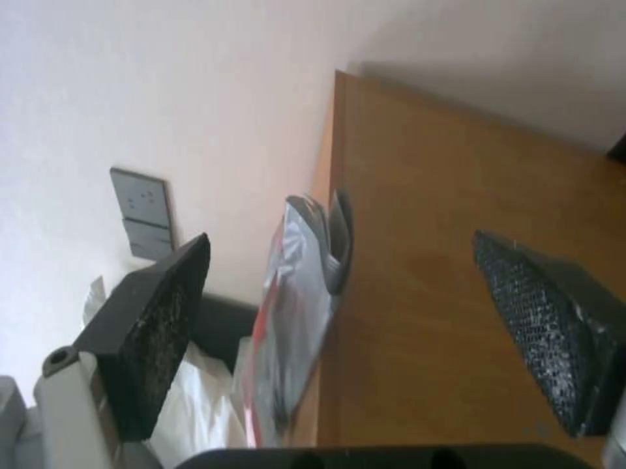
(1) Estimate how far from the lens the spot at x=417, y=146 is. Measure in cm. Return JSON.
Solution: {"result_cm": 34.1}
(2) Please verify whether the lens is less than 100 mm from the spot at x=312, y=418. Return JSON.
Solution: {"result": false}
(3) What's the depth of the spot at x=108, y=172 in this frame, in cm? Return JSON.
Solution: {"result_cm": 52.4}
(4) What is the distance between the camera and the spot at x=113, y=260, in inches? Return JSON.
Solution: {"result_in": 25.8}
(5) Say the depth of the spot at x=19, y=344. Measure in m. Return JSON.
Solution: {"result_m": 0.918}
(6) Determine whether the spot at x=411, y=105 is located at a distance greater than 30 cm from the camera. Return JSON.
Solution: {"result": true}
